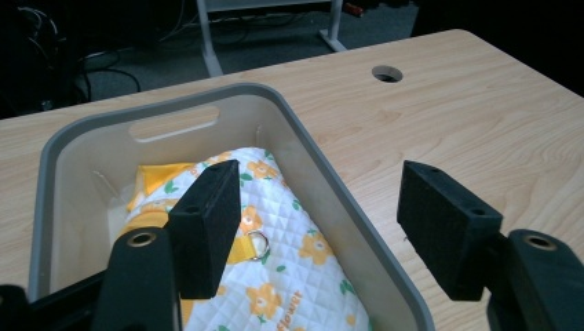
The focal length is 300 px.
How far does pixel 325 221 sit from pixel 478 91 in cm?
36.7

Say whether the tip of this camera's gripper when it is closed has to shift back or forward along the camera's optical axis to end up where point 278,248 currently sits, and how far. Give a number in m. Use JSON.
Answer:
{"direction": "forward", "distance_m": 0.132}

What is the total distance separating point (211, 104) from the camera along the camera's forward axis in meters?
0.291

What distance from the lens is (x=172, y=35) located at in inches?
69.00

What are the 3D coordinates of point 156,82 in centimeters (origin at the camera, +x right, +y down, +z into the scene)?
(-68.1, -41.9, 149.1)

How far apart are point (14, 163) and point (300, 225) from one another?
0.319m

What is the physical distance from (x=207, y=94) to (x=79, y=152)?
0.117 metres

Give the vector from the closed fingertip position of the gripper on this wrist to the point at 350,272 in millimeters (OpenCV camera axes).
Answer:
(35, 74, 115)

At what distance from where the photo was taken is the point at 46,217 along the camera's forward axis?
187 millimetres

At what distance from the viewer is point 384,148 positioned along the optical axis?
367mm

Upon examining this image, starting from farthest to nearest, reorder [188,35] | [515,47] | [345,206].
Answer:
1. [188,35]
2. [515,47]
3. [345,206]

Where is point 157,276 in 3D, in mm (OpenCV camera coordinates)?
(-25, 21, 55)

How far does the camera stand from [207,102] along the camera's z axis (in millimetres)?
284

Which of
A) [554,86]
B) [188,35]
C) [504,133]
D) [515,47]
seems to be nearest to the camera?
[504,133]

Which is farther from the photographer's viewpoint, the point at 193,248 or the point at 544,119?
the point at 544,119

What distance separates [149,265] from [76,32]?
183.1 centimetres

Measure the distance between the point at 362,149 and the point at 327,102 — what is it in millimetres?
97

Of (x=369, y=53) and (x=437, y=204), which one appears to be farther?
(x=369, y=53)

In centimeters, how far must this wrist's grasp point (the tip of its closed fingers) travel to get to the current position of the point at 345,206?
10.6

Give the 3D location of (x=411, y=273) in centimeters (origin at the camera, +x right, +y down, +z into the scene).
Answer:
(10.6, 9.7, 26.7)

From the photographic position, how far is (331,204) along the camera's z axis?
0.232 m

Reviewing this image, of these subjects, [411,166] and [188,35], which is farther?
[188,35]

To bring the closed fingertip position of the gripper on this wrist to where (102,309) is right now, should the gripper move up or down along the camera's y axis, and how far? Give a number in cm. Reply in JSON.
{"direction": "down", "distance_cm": 1.6}

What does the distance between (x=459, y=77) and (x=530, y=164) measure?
184 millimetres

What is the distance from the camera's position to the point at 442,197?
0.078 m

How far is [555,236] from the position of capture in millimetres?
297

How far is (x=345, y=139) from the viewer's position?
0.373 meters
